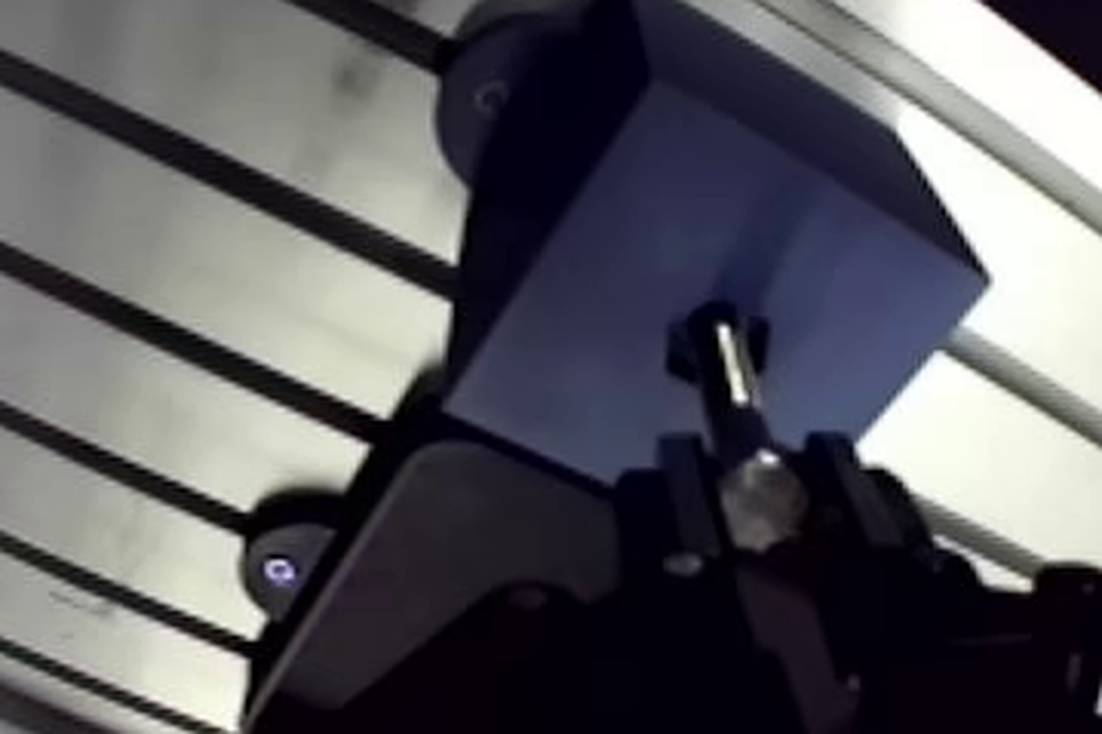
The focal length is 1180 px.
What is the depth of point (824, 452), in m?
0.168
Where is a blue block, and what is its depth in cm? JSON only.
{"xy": [692, 182], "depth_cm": 19.5}
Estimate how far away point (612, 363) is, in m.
0.214
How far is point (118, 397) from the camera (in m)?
0.303
